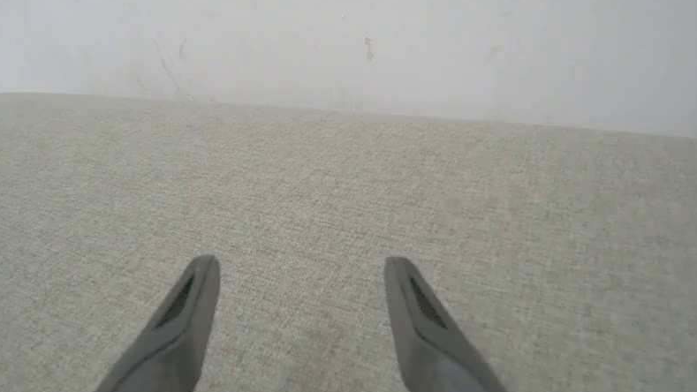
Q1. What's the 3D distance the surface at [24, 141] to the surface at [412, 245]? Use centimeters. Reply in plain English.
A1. The direct distance between the surface at [24, 141] and the surface at [412, 245] works out to 30.3 centimeters.

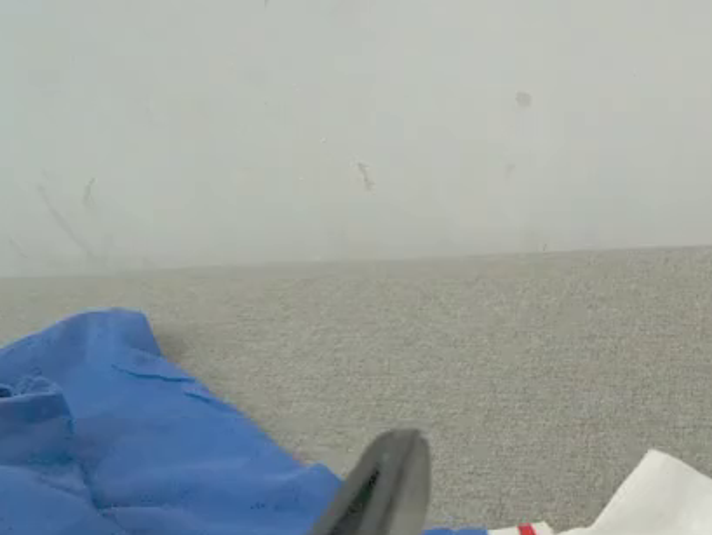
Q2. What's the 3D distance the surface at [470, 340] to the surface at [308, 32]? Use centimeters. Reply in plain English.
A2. The direct distance between the surface at [470, 340] and the surface at [308, 32] works out to 29.3 centimeters.

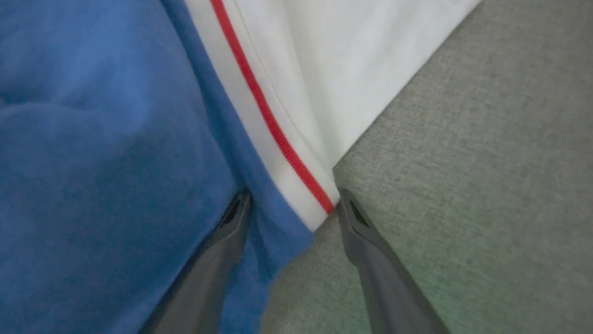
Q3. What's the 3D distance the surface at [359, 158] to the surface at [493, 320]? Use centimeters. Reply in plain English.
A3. The direct distance between the surface at [359, 158] and the surface at [493, 320] works out to 8.2 centimeters.

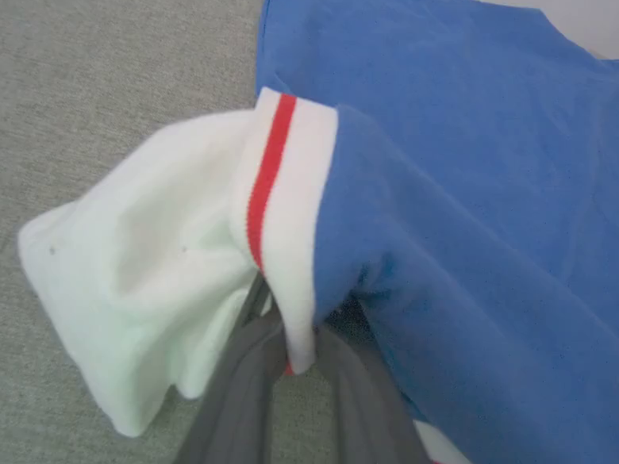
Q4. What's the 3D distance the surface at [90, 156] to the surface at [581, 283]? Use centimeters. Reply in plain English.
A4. The direct distance between the surface at [90, 156] and the surface at [581, 283] works out to 22.3 centimeters.

